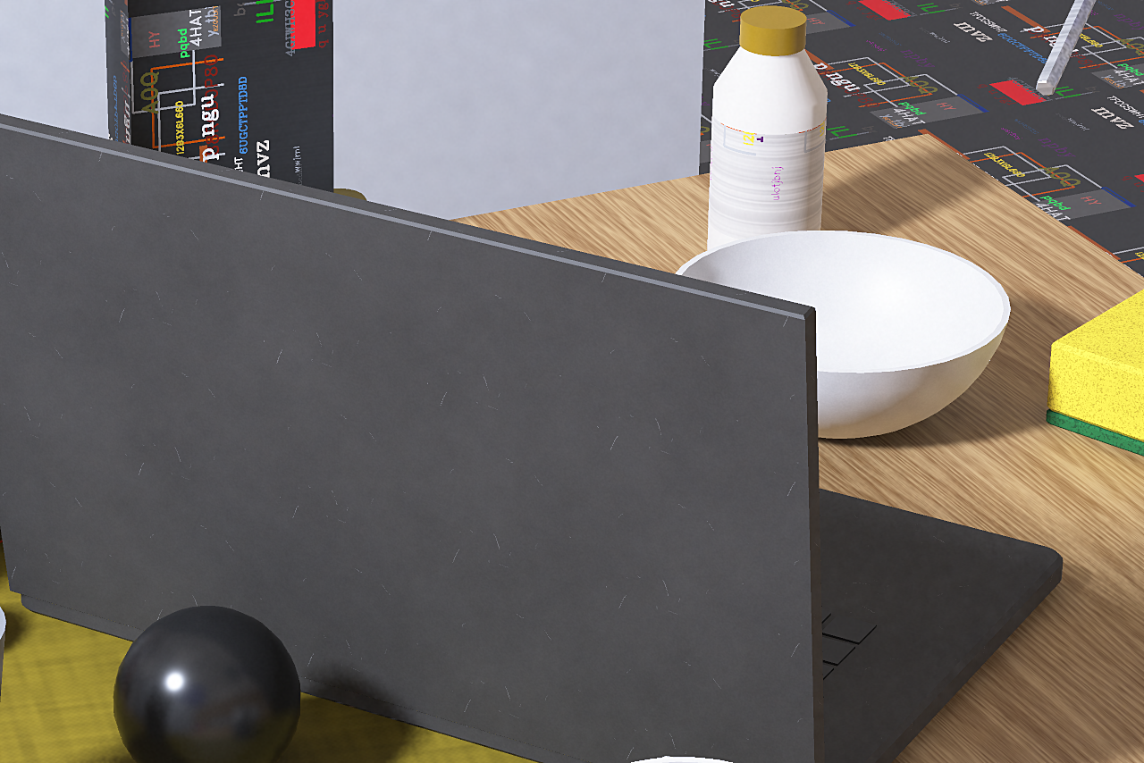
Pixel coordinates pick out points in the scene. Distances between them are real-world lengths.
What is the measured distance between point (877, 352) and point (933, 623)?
0.839ft

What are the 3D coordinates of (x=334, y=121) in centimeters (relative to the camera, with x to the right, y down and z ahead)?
(-12.6, -13.8, 221.6)

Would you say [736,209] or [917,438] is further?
[736,209]

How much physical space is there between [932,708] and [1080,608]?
4.60 inches

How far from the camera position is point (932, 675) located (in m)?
1.557

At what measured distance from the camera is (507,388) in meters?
1.429

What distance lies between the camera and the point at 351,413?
147.1 centimetres

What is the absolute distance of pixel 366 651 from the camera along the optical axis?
1.530m

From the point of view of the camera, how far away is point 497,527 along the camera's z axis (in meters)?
1.465

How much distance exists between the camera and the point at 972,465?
174.8 centimetres

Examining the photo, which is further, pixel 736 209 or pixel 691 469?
pixel 736 209

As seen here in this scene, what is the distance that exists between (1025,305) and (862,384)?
20.5 cm

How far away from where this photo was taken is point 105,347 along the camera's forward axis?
151.5cm

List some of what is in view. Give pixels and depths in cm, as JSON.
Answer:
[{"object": "bottle", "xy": [767, 132], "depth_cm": 189.2}, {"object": "bowl", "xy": [873, 319], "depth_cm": 183.5}]

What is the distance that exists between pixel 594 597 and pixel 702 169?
293.8 centimetres

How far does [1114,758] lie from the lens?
153.5 centimetres

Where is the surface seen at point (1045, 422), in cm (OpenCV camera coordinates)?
(20.2, 1.7, 178.7)

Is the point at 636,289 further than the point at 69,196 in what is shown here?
No
